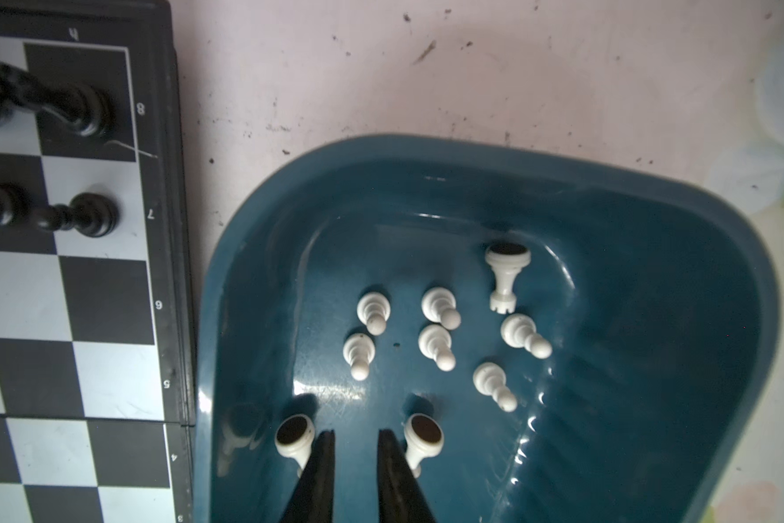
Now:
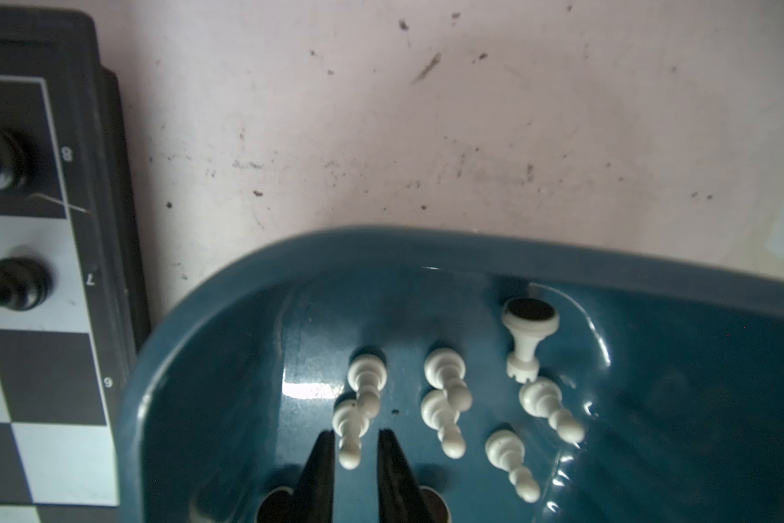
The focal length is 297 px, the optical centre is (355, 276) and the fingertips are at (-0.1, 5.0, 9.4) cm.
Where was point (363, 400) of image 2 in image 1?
[372, 323]
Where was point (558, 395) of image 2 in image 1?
[532, 326]
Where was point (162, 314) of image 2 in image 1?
[200, 255]
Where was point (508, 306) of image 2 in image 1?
[490, 248]
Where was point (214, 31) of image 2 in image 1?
[257, 18]
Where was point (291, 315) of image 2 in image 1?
[311, 256]
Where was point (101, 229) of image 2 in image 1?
[164, 171]
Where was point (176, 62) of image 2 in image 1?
[224, 42]
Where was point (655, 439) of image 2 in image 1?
[620, 361]
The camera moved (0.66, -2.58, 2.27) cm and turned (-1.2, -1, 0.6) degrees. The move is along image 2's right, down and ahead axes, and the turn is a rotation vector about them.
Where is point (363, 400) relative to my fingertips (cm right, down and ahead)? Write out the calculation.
Same point in image 1: (372, 323)
Lens distortion: small
With the camera's turn undone = (372, 323) rotated by (1.2, 1, -0.6) degrees = (378, 316)
Shift in y = 316 - 400 = -84 px
Pixels from centre = 316 - 276 = 40 px
Depth = (focal length * move down - pixels from centre * move ahead) / shift = (297 * (-2.58) - 40 * 2.27) / (-84) = (-766.26 - 90.8) / (-84) = -857.06 / (-84) = 10.2 cm
Right of the camera ~ 0.3 cm
Down from the camera ~ 4.0 cm
From the fingertips = (right, down, depth) - fingertips = (0.3, 4.0, 10.2) - (-0.1, 5.0, 9.4) = (0.4, -1.0, 0.8) cm
Between the fingers? maybe
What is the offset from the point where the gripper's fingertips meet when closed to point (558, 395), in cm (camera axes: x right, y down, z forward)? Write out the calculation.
Same point in image 1: (532, 326)
Lens distortion: small
With the camera's turn undone = (532, 326) rotated by (1.2, 1, -0.6) degrees = (539, 318)
Shift in y = 318 - 395 = -77 px
Pixels from centre = 318 - 276 = 42 px
Depth = (focal length * move down - pixels from centre * move ahead) / shift = (297 * (-2.58) - 42 * 2.27) / (-77) = (-766.26 - 95.34) / (-77) = -861.6 / (-77) = 11.2 cm
Right of the camera ~ 7.7 cm
Down from the camera ~ 4.2 cm
From the fingertips = (right, down, depth) - fingertips = (7.7, 4.2, 11.2) - (-0.1, 5.0, 9.4) = (7.8, -0.8, 1.8) cm
Between the fingers? no
